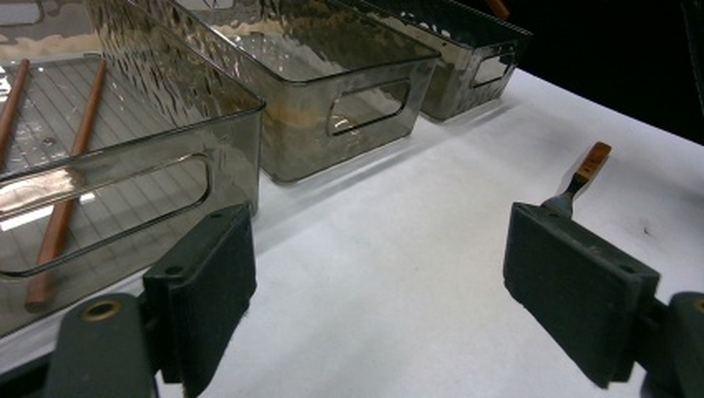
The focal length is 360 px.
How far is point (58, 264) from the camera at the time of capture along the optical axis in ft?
0.47

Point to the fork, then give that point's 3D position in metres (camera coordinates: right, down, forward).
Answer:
(585, 166), at (0.213, -0.029, 0.324)

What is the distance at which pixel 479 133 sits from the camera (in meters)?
0.36

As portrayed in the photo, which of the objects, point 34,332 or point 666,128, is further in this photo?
point 666,128

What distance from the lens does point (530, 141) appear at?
0.37 meters

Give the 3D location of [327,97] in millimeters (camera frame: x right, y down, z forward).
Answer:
(-14, -62, 220)

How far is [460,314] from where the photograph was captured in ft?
0.65

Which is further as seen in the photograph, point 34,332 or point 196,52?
point 196,52

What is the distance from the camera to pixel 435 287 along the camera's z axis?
208mm

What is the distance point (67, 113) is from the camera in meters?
0.26

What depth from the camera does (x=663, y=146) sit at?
1.421 feet

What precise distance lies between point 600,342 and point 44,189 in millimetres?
165

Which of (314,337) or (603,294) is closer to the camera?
(603,294)

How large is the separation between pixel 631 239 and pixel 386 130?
21.1cm

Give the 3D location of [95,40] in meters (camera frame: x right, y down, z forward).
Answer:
(-0.233, -0.145, 0.326)

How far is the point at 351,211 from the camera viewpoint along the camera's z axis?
0.793ft

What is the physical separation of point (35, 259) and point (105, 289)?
0.04m

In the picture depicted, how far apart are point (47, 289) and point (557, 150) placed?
41.5 cm
